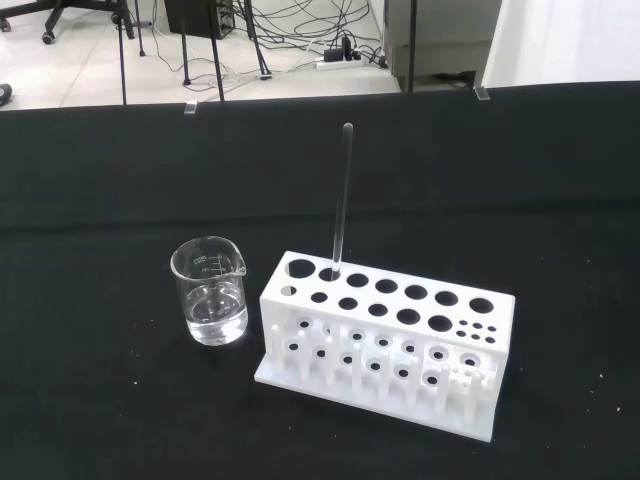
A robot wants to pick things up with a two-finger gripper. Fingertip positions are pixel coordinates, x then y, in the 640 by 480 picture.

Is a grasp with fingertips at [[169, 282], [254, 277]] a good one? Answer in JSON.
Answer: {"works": true}

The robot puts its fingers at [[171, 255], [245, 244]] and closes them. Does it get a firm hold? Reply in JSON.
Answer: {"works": false, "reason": "slips"}

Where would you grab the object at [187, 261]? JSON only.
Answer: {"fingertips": [[165, 288], [253, 269]]}

